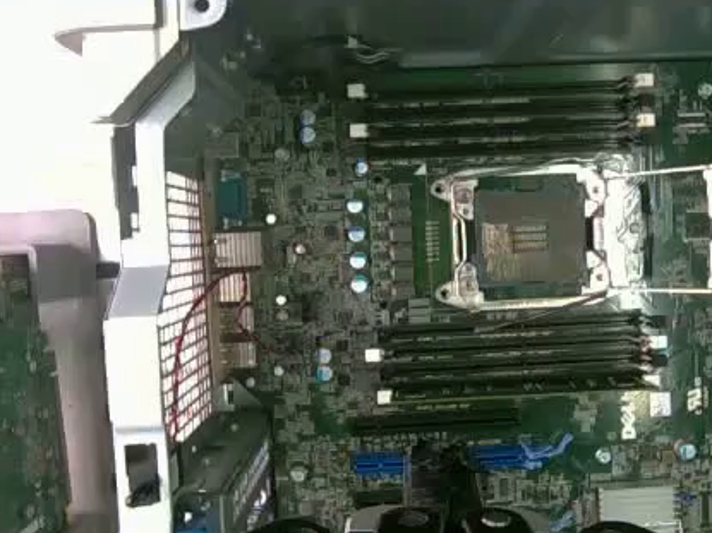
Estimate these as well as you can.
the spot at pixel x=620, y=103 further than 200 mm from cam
yes
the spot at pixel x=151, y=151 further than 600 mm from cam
no
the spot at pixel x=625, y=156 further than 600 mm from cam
no
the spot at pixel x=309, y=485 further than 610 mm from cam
no
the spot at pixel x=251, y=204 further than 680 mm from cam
no
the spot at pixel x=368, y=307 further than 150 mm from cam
yes
